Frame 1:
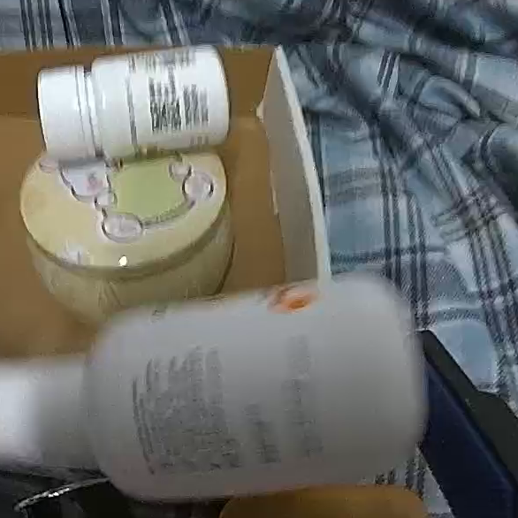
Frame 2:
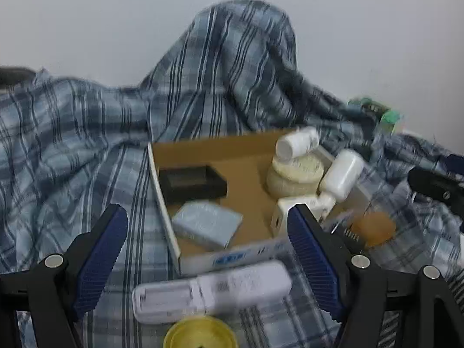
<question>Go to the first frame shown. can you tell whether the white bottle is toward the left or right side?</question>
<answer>left</answer>
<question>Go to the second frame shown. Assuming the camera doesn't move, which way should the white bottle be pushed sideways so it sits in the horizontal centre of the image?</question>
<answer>left</answer>
